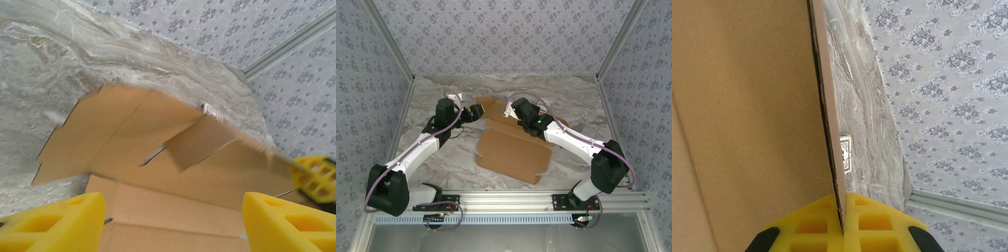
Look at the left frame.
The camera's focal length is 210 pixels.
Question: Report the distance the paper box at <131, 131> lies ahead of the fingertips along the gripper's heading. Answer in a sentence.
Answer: The remaining forward travel before the fingers are even with the paper box at <131, 131> is 10.0 cm.

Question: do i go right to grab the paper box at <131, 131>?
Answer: No

